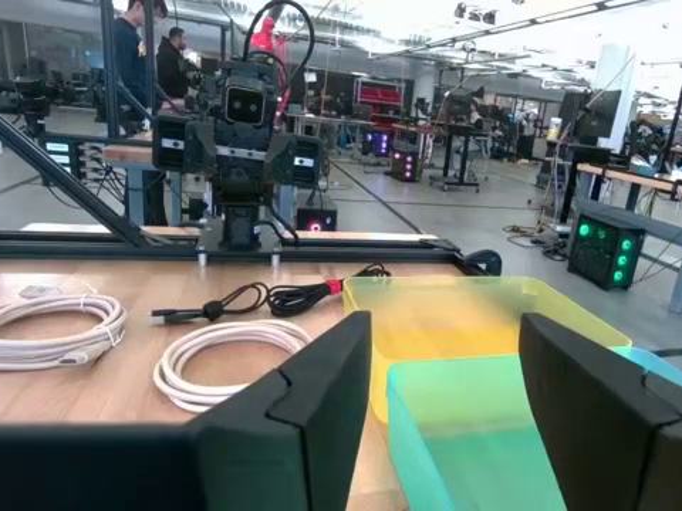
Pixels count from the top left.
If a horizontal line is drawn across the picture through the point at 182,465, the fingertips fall above it.
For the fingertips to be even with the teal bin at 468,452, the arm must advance 185 mm.
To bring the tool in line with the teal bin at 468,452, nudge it right.
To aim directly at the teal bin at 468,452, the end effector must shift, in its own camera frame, down.
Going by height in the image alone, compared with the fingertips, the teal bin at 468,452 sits lower.
